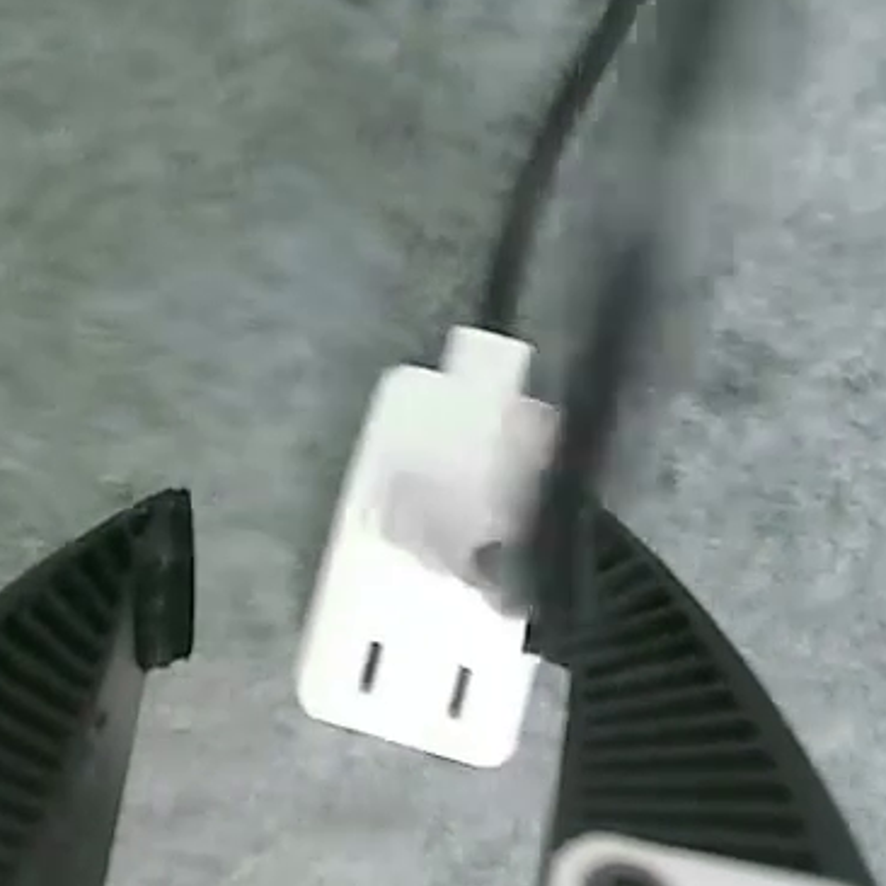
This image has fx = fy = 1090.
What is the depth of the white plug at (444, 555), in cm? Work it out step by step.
Physical size ≈ 6.1 cm
Opposite edges: (397, 740), (501, 337)
Apparent size = sqrt((501 - 397)^2 + (740 - 337)^2) = 416 px
Depth = focal length * physical size / apparent size = 1090 * 6.1 / 416 = 16.0 cm
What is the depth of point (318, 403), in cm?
16.3
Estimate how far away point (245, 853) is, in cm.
17.1
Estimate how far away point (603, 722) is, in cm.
9.2
